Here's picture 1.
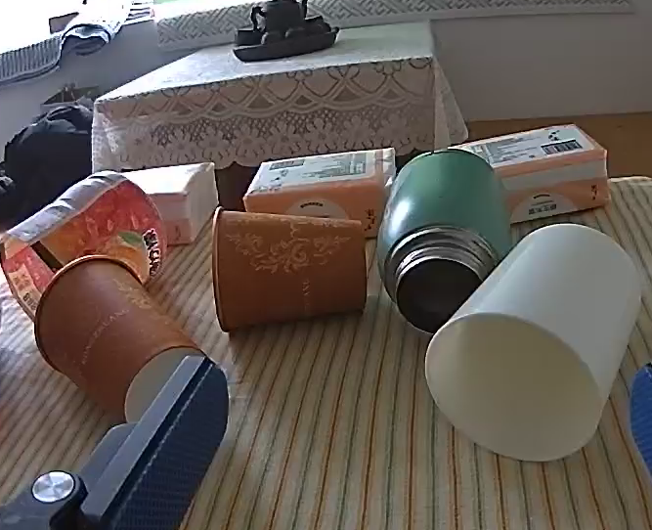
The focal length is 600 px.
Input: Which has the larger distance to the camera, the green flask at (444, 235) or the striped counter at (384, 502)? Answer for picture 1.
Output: the green flask
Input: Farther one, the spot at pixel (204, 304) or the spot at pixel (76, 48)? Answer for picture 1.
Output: the spot at pixel (76, 48)
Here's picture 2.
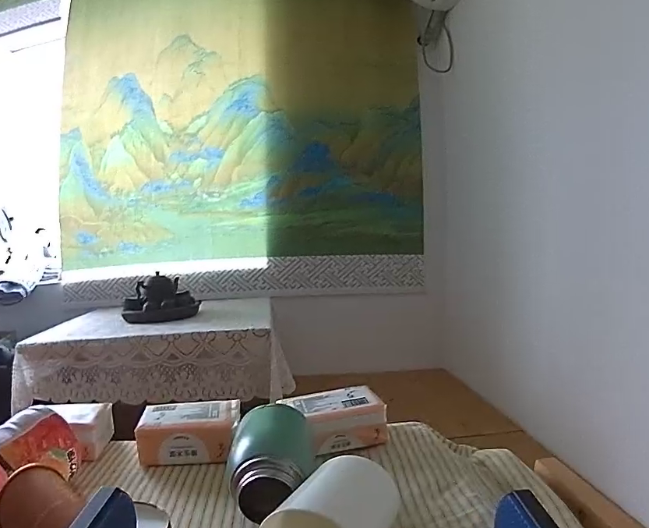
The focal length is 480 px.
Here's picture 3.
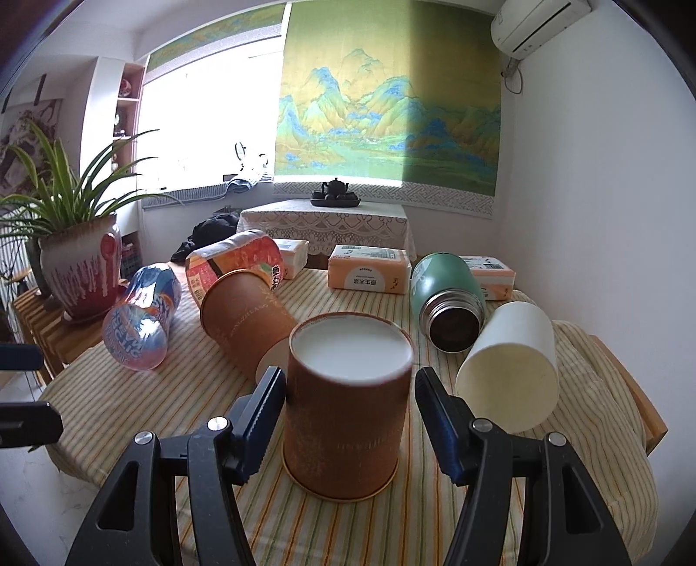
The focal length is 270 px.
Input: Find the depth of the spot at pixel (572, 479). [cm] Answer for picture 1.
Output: ~22.4cm
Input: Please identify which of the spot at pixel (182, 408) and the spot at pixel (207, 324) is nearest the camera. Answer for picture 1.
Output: the spot at pixel (182, 408)
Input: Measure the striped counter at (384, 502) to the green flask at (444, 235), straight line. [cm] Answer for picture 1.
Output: ~13.5cm
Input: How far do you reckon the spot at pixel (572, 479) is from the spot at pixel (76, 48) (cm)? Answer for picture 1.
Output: ~198.8cm
